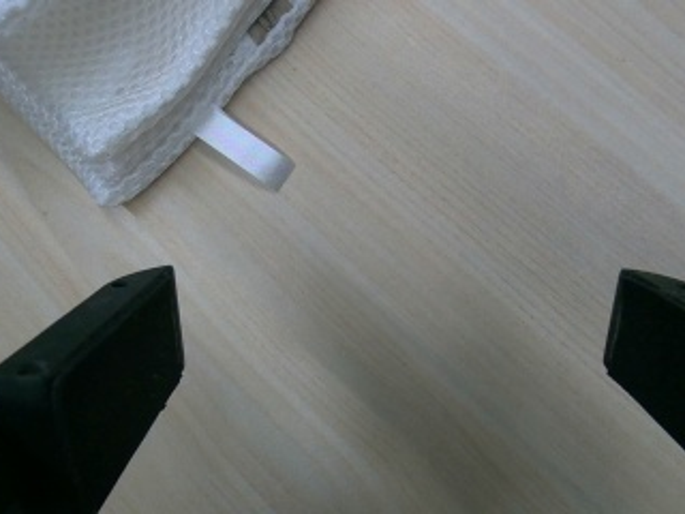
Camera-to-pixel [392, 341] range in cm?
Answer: 14
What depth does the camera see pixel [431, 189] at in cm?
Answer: 14
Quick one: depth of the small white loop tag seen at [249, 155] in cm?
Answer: 14
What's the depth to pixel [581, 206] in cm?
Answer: 13
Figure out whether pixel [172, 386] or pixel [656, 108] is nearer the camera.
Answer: pixel [172, 386]
